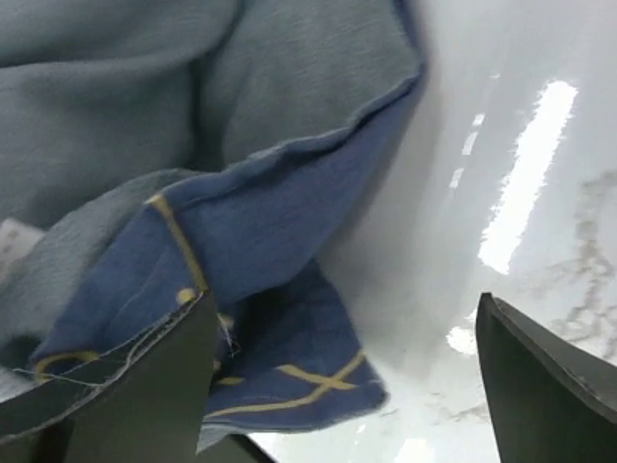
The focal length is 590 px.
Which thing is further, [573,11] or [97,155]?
[97,155]

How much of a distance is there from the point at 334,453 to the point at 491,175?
6.97 inches

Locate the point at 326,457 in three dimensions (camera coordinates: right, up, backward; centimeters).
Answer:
(1.0, -12.6, -32.9)

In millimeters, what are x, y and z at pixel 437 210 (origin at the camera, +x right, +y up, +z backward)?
(59, 10, -266)

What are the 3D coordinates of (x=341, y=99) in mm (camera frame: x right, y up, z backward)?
(16, 64, -286)

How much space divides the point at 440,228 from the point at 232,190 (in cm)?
9.4

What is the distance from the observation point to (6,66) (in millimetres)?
260

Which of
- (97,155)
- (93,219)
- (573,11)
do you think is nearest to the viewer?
(573,11)

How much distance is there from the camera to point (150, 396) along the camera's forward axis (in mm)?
105

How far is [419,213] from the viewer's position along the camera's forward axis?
272mm

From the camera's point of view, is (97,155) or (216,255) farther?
(97,155)

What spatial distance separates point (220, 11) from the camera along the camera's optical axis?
1.004 ft

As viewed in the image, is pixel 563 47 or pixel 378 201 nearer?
pixel 563 47

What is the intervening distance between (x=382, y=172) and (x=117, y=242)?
12.4cm

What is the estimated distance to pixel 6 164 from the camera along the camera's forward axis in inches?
10.09

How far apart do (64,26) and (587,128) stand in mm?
223

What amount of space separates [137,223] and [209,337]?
0.10 metres

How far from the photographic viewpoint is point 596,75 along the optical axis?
0.704 feet

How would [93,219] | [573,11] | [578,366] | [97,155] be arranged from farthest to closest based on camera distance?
[97,155]
[93,219]
[573,11]
[578,366]

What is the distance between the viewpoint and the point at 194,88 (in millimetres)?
327

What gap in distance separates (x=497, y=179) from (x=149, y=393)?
18.4 centimetres

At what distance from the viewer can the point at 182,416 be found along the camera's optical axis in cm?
12.3

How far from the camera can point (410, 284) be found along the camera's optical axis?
11.03 inches
